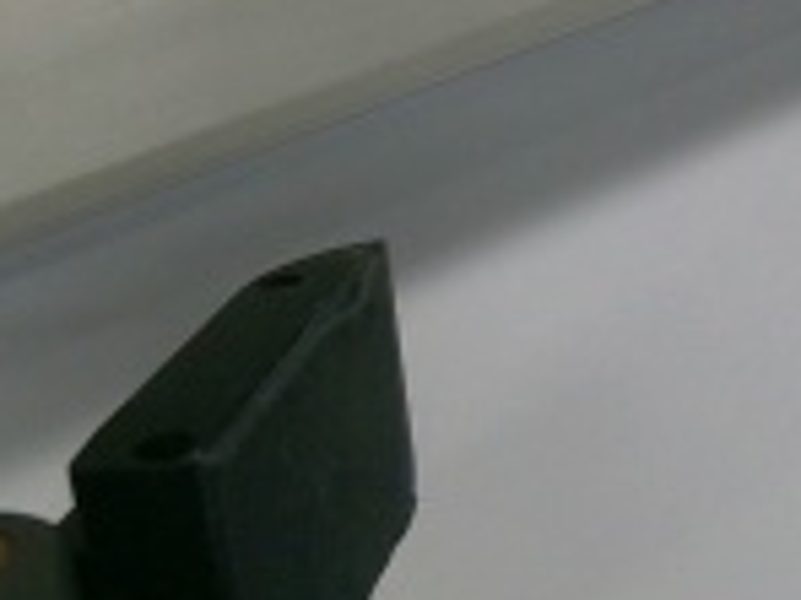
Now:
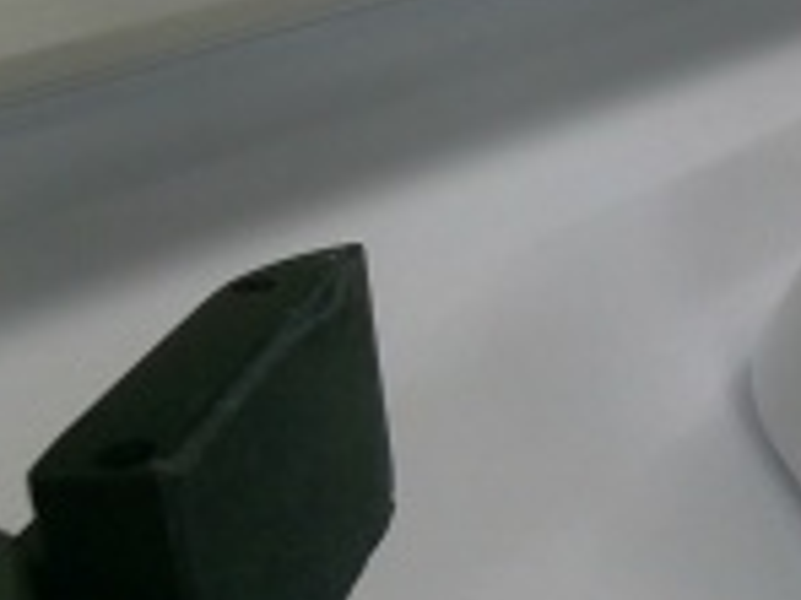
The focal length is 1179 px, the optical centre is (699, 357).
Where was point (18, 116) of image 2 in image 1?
[165, 202]
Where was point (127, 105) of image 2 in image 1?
[260, 184]
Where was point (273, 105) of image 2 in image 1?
[392, 173]
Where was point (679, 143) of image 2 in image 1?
[776, 177]
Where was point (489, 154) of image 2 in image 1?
[595, 203]
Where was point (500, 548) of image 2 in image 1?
[628, 581]
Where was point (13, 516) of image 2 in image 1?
hidden
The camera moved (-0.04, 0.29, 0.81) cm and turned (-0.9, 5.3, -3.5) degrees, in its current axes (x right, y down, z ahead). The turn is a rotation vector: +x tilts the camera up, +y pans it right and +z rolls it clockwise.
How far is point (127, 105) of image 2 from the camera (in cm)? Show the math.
Match in image 1: (260, 184)
Lens distortion: small
Corrected for the turn = (260, 184) rotated by (0.9, -5.3, 3.5) degrees = (142, 127)
Parallax in y = 127 - 105 = 22 px
Pixels from centre = 127 - 357 = -230 px
Depth = (focal length * move down - pixels from centre * move ahead) / parallax = (1179 * 0.29 - (-230) * 0.81) / 22 = (341.91 - (-186.3)) / 22 = 528.21 / 22 = 24.0 cm
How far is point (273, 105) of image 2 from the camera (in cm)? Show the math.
Match in image 1: (392, 173)
Lens distortion: small
Corrected for the turn = (392, 173) rotated by (0.9, -5.3, 3.5) degrees = (284, 126)
Parallax in y = 126 - 105 = 21 px
Pixels from centre = 126 - 357 = -231 px
Depth = (focal length * move down - pixels from centre * move ahead) / parallax = (1179 * 0.29 - (-231) * 0.81) / 21 = (341.91 - (-187.11)) / 21 = 529.02 / 21 = 25.2 cm
